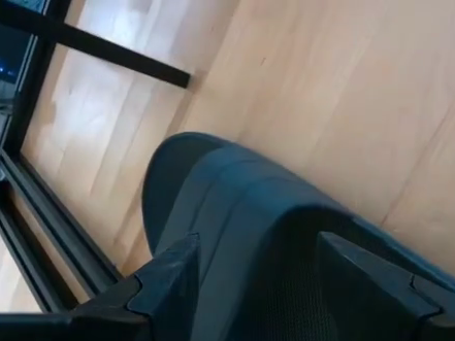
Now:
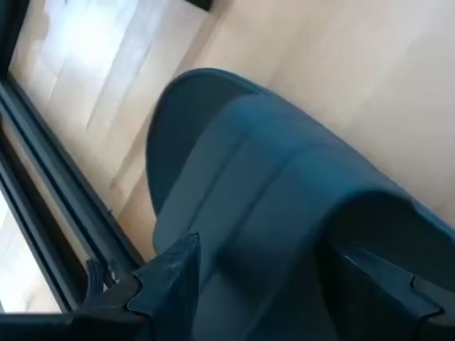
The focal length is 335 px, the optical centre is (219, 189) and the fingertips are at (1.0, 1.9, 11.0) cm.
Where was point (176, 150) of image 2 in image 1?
[167, 201]
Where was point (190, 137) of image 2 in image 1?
[175, 186]
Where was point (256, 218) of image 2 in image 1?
[225, 239]
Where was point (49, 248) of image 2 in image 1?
[58, 306]
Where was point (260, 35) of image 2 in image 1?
[227, 103]
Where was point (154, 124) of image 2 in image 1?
[147, 181]
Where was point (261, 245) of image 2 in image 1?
[231, 258]
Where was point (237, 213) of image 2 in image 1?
[213, 237]
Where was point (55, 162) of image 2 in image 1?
[63, 225]
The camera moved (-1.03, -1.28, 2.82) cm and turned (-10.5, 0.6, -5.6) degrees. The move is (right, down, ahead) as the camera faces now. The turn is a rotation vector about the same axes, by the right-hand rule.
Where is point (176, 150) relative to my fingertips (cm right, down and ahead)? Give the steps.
In image 1: (167, 201)
Lens distortion: small
Without the rotation = (167, 201) rotated by (10.5, -0.6, 5.6) degrees = (165, 134)
Parallax in y = 134 - 150 = -16 px
Pixels from centre = 134 - 189 = -55 px
Depth = (focal length · move down - pixels from centre · move ahead) / parallax = (335 · (-1.28) - (-55) · 2.82) / (-16) = (-428.8 - (-155.1)) / (-16) = -273.7 / (-16) = 17.1 cm
Right of the camera = (x - centre x) · depth / focal length = (176 - 219) · 17.1 / 335 = -2.2 cm
Down from the camera = (y - centre y) · depth / focal length = (150 - 189) · 17.1 / 335 = -2.0 cm
Offset = (right, down, depth) - fingertips = (-2.2, -2.0, 17.1) - (1.0, 1.9, 11.0) = (-3.2, -3.9, 6.1) cm
Would closing now pinch that exact spot? no
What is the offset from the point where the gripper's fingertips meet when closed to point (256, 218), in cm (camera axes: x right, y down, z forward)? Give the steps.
In image 1: (225, 239)
Lens distortion: small
Without the rotation = (225, 239) rotated by (10.5, -0.6, 5.6) degrees = (220, 178)
Parallax in y = 178 - 218 = -40 px
Pixels from centre = 178 - 189 = -11 px
Depth = (focal length · move down - pixels from centre · move ahead) / parallax = (335 · (-1.28) - (-11) · 2.82) / (-40) = (-428.8 - (-31.02)) / (-40) = -397.78 / (-40) = 9.9 cm
Right of the camera = (x - centre x) · depth / focal length = (256 - 219) · 9.9 / 335 = 1.1 cm
Down from the camera = (y - centre y) · depth / focal length = (218 - 189) · 9.9 / 335 = 0.9 cm
Offset = (right, down, depth) - fingertips = (1.1, 0.9, 9.9) - (1.0, 1.9, 11.0) = (0.1, -1.0, -1.1) cm
Would closing now pinch that exact spot? maybe
